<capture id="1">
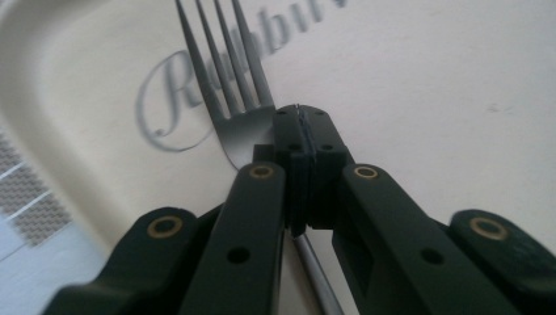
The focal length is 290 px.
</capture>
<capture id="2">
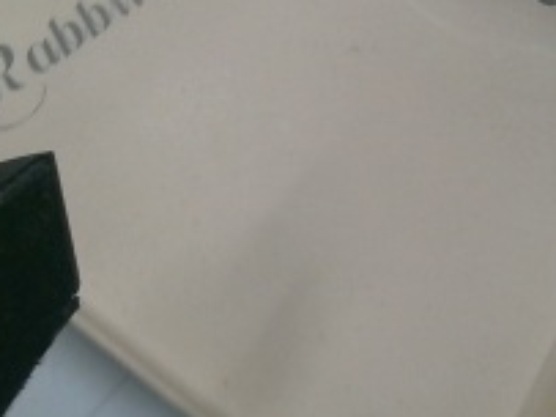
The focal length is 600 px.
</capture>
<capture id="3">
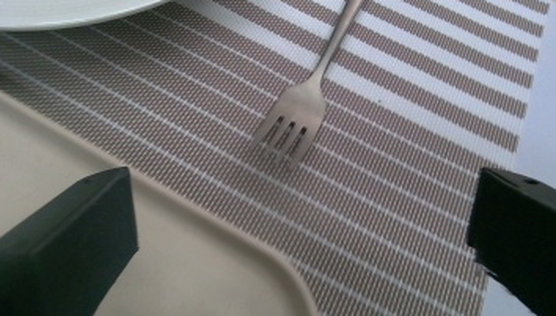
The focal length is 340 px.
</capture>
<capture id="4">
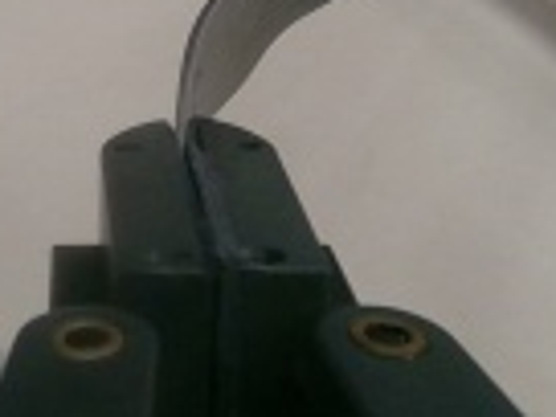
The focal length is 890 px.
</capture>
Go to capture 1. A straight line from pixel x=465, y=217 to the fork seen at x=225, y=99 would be 8.2 cm long.
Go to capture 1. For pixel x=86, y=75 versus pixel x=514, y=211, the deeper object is pixel x=514, y=211.
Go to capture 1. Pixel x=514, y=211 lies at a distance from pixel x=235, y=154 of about 12.7 cm.
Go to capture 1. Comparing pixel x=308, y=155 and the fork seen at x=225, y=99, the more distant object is the fork seen at x=225, y=99.
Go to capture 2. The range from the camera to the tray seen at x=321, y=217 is 20.6 cm.
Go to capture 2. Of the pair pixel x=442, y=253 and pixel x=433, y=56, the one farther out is pixel x=433, y=56.
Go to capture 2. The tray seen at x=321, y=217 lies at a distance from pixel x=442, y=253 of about 4.4 cm.
